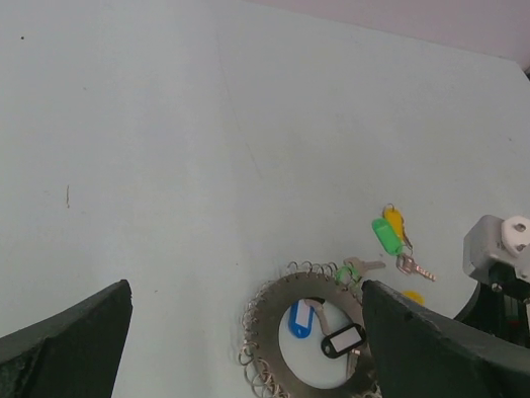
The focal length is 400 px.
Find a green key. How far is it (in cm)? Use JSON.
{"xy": [391, 242], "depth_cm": 45.4}
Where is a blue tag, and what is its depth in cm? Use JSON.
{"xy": [301, 313], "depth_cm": 37.4}
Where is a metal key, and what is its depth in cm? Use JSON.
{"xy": [407, 266], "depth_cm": 44.7}
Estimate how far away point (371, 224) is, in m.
0.46
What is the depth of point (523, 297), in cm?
22.8
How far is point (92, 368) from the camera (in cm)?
11.4
